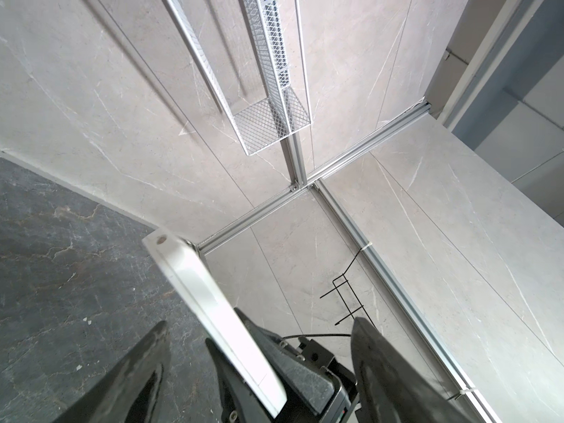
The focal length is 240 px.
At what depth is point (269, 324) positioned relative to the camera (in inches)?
29.87

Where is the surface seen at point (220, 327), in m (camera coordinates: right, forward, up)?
(-0.033, 0.125, -0.057)

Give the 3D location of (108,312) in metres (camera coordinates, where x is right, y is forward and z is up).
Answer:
(-0.255, 0.331, -0.138)

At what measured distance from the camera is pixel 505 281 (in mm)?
697

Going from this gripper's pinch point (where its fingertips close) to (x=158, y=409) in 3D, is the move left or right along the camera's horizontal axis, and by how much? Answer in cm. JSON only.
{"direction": "left", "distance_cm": 3.5}

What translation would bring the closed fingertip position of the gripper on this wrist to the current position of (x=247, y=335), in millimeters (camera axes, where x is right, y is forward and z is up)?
(-11, 40, -19)

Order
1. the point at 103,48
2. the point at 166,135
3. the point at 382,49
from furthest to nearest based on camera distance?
the point at 382,49
the point at 166,135
the point at 103,48

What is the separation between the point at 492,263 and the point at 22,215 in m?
1.019

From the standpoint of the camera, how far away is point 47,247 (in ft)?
0.940

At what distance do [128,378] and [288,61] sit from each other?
1.555 feet

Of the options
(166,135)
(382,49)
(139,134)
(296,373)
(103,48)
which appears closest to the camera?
(296,373)

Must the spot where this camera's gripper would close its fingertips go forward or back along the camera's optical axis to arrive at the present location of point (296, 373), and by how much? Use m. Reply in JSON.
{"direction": "forward", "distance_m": 0.060}

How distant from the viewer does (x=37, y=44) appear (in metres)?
0.248

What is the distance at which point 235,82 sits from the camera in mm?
427

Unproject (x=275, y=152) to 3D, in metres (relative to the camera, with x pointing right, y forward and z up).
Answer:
(-0.020, 0.661, 0.158)

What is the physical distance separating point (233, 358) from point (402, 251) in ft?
2.437

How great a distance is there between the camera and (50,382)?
0.229 metres

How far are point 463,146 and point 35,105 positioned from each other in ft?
3.568

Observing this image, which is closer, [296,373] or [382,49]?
[296,373]

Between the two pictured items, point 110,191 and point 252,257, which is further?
point 252,257

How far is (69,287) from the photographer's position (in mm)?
293

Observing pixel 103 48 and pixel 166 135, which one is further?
pixel 166 135

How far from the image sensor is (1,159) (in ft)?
0.918

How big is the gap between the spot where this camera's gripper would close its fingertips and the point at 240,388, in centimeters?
6.8

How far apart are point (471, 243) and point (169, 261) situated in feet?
2.856

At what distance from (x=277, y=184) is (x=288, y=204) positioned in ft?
0.329

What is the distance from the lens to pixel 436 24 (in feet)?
1.964
